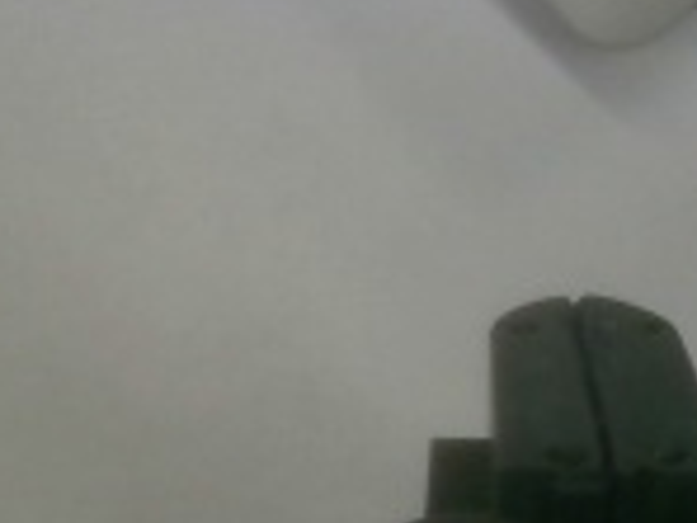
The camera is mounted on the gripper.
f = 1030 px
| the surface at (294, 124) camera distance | 20.4 centimeters |
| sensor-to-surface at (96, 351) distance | 20.1 centimeters |
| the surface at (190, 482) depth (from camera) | 19.3 centimeters |
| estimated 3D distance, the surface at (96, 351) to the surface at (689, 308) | 11.2 centimeters |
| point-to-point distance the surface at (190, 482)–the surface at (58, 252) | 5.2 centimeters |
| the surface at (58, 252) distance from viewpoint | 20.7 centimeters |
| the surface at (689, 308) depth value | 18.3 centimeters |
